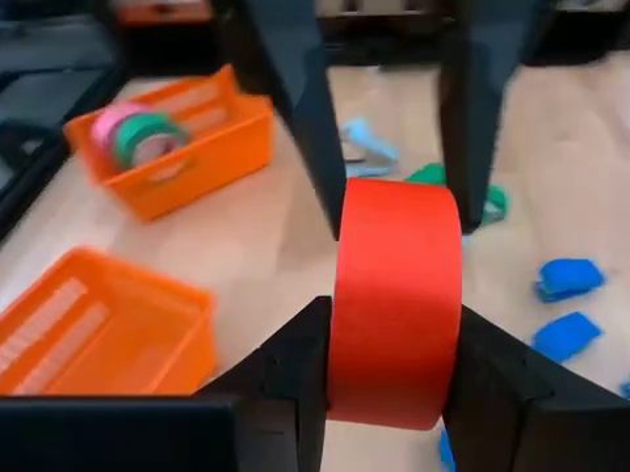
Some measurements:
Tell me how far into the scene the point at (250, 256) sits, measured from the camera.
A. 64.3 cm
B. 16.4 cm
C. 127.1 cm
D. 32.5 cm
D
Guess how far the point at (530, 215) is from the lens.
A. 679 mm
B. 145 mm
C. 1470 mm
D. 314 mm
D
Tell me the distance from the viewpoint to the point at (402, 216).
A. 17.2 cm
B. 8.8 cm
B
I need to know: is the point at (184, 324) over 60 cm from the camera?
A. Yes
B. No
B
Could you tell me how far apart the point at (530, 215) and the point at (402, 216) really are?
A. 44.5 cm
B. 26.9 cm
B
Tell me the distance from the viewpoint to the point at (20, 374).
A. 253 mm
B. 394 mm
A
